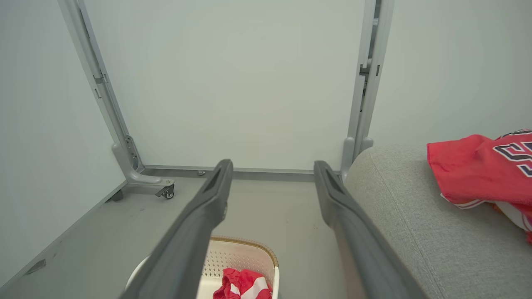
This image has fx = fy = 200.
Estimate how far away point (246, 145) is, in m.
0.832
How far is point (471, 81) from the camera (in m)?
0.613
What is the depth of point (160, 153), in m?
0.903
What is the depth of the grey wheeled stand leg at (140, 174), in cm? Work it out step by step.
Real size ≈ 26.0 cm
Edges: (116, 158), (173, 195)
Apparent size = √((173 − 116)² + (195 − 158)²) = 68 px
Distance = focal length × real size / apparent size = 200 × 26.0 / 68 = 76.5 cm
